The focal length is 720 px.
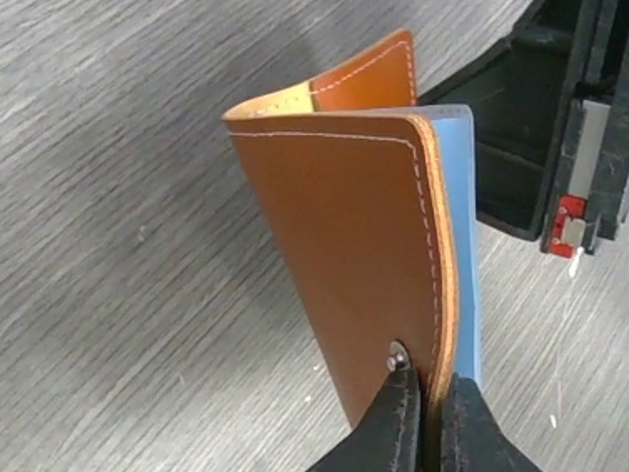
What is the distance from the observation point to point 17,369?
0.687 feet

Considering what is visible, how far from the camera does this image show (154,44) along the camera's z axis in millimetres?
234

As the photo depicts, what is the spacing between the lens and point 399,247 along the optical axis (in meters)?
0.131

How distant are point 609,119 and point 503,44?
0.044 m

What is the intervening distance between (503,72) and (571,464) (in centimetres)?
24.9

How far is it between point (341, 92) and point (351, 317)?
86mm

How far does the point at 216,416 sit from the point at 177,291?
4.4 centimetres

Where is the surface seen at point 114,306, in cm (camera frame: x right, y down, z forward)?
(-5.8, 2.1, 22.6)

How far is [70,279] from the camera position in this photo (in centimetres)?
21.9

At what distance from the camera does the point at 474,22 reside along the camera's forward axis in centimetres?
32.4

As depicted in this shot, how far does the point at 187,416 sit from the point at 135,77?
10.6 centimetres

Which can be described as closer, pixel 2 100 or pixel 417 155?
pixel 417 155

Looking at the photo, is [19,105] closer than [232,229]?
Yes

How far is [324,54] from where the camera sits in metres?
0.273

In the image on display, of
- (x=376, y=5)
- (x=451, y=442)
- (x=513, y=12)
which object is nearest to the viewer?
(x=451, y=442)

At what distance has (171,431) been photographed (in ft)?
0.772

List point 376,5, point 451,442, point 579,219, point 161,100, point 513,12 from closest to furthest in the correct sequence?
point 451,442
point 579,219
point 161,100
point 376,5
point 513,12

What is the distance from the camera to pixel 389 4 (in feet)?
0.958

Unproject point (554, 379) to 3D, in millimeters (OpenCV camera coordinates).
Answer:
(128, 76, 365)

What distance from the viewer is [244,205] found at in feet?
0.827

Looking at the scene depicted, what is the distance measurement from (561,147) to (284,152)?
92 mm

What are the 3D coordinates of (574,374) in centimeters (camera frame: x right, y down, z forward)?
(14.4, 7.6, 37.7)

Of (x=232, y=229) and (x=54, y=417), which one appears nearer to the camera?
(x=54, y=417)
